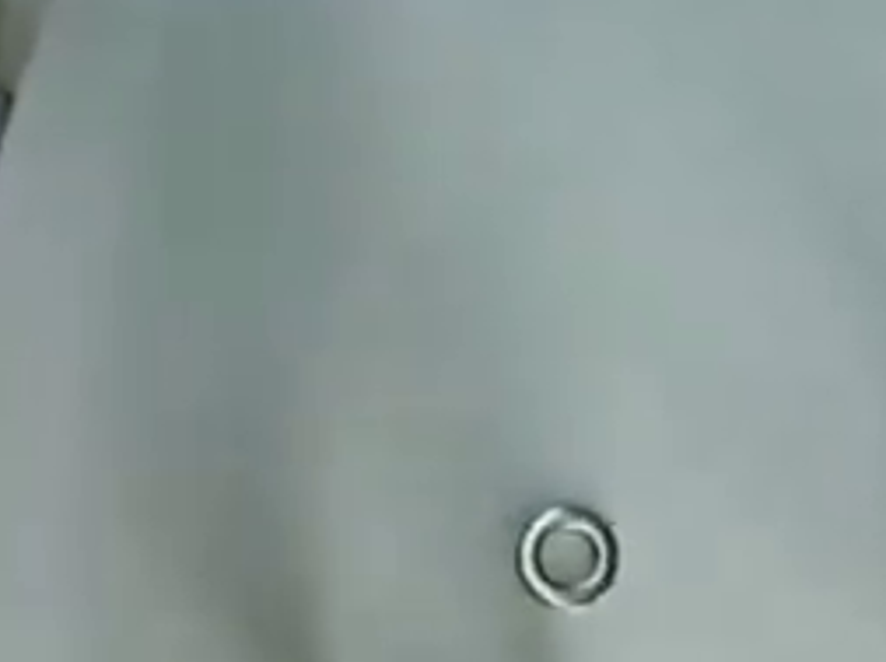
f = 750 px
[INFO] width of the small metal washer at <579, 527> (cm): 1.8
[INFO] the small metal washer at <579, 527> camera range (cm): 13.4
